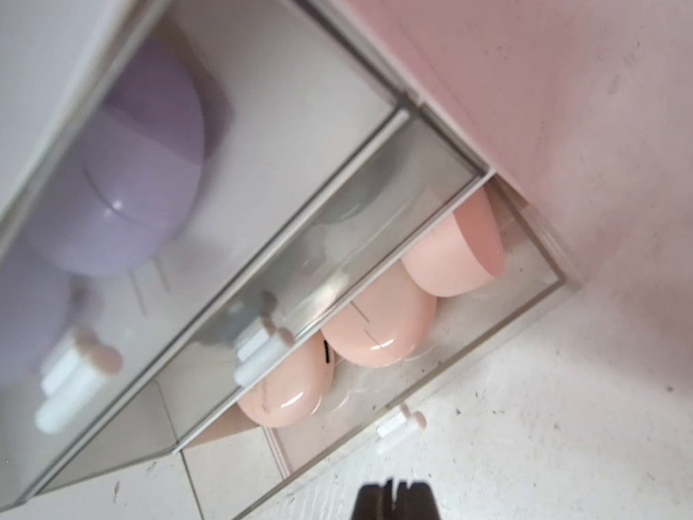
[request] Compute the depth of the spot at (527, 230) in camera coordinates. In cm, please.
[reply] 16.0 cm
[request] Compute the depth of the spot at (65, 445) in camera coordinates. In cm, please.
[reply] 12.8 cm
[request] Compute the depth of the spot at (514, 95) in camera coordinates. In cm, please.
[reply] 16.7 cm
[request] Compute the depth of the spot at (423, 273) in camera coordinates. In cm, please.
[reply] 14.7 cm
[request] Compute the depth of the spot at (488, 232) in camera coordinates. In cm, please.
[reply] 14.9 cm
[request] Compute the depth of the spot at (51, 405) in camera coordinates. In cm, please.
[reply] 9.2 cm
